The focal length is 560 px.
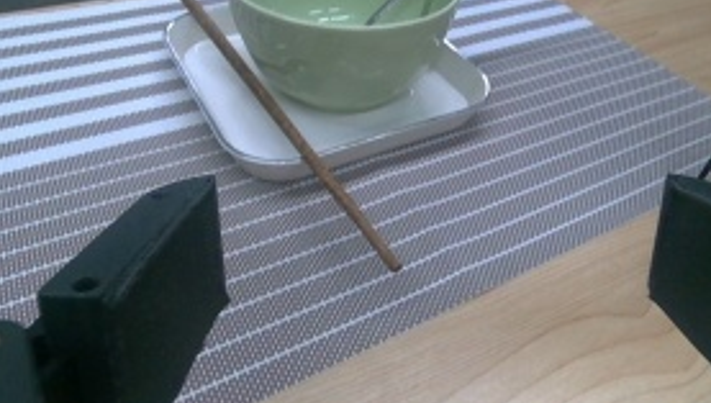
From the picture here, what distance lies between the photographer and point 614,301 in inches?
9.02

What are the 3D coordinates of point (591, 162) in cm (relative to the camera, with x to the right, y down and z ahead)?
(12.6, -2.1, 29.1)

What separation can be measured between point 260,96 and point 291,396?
0.469 feet

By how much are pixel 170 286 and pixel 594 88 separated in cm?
32.7

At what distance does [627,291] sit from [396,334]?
0.10m

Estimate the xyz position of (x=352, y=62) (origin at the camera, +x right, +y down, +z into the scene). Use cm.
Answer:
(-0.1, -6.4, 25.5)

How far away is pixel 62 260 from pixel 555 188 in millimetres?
223

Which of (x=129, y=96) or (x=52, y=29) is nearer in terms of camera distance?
(x=129, y=96)

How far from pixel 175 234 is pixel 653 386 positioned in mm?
194

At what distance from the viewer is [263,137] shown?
284mm

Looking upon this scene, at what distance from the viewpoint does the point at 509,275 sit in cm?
23.5

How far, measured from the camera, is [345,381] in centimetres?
20.0

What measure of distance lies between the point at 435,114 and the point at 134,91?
16.6cm

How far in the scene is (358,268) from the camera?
0.766ft

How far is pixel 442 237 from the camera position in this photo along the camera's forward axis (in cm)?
24.8

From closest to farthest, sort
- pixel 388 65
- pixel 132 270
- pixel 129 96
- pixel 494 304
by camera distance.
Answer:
pixel 132 270 < pixel 494 304 < pixel 388 65 < pixel 129 96

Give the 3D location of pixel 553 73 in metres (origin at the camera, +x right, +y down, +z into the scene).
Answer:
(0.127, -0.083, 0.350)

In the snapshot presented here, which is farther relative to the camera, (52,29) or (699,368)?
(52,29)

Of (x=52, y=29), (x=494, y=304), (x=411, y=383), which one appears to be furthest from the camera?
(x=52, y=29)

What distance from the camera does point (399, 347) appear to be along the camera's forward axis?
0.687 feet

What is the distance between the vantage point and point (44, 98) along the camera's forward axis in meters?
0.30

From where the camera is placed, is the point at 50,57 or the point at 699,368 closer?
the point at 699,368

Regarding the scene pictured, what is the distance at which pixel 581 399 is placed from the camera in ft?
0.65
